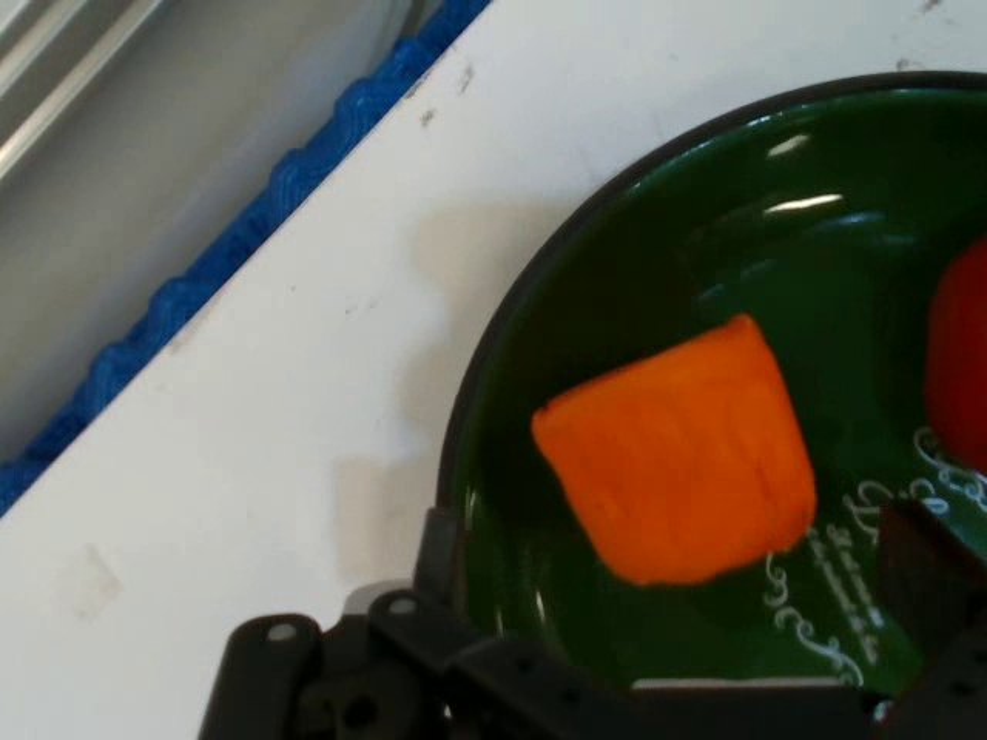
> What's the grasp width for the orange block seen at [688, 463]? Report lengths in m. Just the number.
0.054
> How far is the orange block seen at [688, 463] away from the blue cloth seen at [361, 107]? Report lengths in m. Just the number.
0.369
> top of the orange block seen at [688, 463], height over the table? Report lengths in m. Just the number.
0.058
